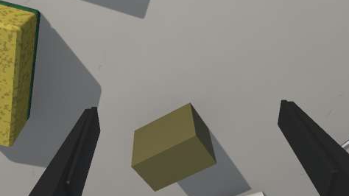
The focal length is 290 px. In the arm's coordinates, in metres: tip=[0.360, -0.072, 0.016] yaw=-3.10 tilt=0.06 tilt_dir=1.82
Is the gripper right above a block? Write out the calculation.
Block: at (172, 148)
Going straight down, the gripper lands at: (175, 33)
Error right in the picture ≈ -0.006 m
Error up in the picture ≈ -0.073 m
Picture right, in the arm's axes = (cos(yaw), sin(yaw)) = (cos(-3.10), sin(-3.10)) = (-0.999, -0.042)
Picture up, in the arm's axes = (-sin(yaw), cos(yaw)) = (0.042, -0.999)
Move = error right × picture right + error up × picture up = -0.006 × (-0.999, -0.042) + (-0.073) × (0.042, -0.999) = (0.003, 0.073) m
New position = tip + move = (0.360, -0.072) + (0.003, 0.073) = (0.363, 0.001) m
Distance to move = √(0.003² + 0.073²) = 0.073 m
Lined up (within 0.02 m)? 0.073 ≥ 0.02, so no
